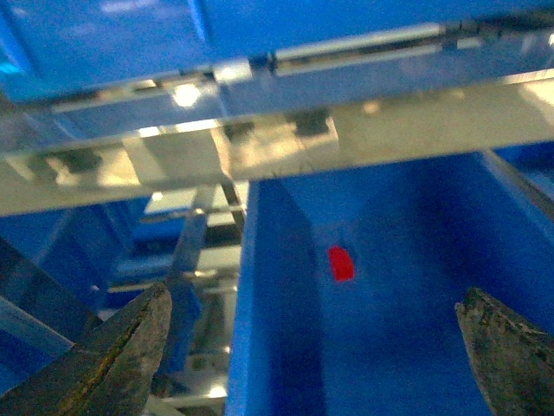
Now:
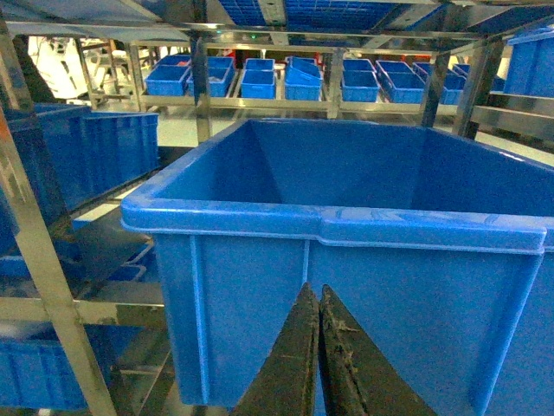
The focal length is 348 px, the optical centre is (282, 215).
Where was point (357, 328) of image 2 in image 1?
on the gripper
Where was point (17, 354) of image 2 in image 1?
hidden
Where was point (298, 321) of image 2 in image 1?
on the gripper
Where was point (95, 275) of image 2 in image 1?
[174, 368]
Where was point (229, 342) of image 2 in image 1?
out of view
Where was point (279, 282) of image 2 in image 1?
out of view
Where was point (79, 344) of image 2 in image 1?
out of view
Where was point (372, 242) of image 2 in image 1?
out of view
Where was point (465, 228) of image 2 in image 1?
out of view
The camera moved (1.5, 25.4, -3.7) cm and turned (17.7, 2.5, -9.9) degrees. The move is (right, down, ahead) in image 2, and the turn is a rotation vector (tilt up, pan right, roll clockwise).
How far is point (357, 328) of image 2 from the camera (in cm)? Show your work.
Match in image 1: it moves with the camera, so can't triangulate
Depth by eye ≈ 7.8 cm
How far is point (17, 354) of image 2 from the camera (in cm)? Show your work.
Match in image 1: hidden, so can't triangulate
Depth by eye ≈ 65.5 cm
